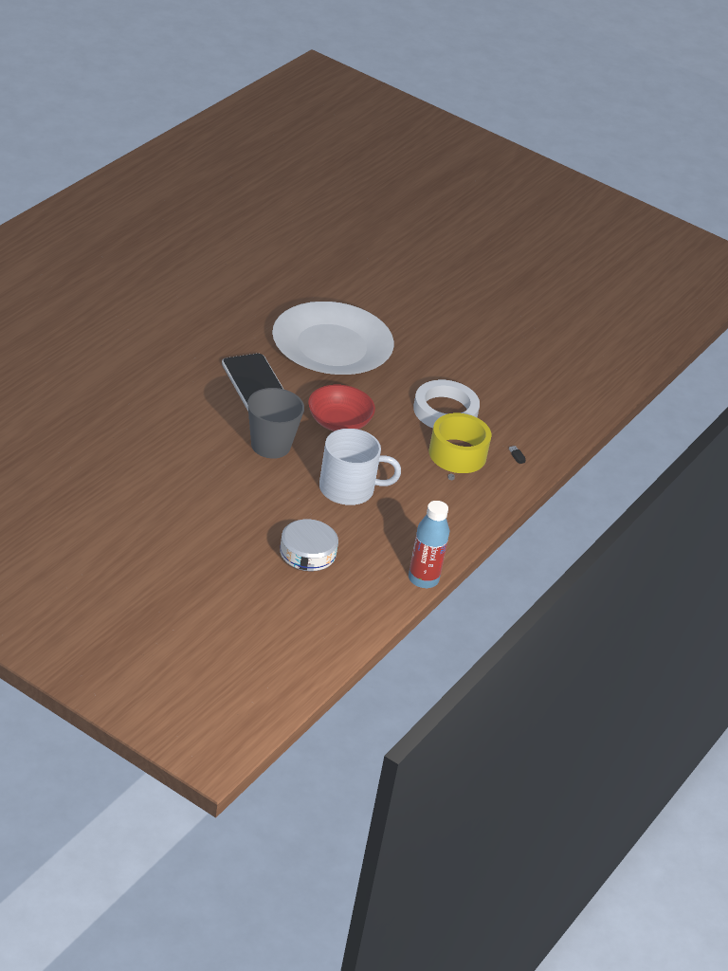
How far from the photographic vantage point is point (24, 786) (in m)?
3.783

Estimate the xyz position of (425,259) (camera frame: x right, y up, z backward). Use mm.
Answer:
(111, 412, -3646)

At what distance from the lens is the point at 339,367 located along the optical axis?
3.351 meters

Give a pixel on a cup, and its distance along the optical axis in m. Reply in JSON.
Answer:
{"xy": [274, 421], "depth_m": 3.190}

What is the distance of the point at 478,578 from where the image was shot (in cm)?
439.2

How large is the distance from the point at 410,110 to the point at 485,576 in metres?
1.035

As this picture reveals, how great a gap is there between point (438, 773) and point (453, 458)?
0.789 meters

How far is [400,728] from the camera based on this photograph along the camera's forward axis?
402.2 cm

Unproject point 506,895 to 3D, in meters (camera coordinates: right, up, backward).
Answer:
(0.224, -0.643, -3.138)

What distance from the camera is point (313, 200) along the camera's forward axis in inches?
147.52

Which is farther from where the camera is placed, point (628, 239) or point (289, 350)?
point (628, 239)

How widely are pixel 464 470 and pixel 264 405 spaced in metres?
0.335

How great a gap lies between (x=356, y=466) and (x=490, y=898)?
69.1 centimetres

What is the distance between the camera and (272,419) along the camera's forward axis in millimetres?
3189

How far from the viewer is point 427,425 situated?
327.4 centimetres

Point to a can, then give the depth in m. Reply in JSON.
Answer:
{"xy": [309, 544], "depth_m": 2.963}

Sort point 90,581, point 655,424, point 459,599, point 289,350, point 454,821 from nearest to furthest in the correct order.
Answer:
point 454,821, point 90,581, point 289,350, point 459,599, point 655,424

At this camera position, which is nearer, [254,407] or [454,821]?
[454,821]

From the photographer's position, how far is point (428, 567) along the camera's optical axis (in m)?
2.949
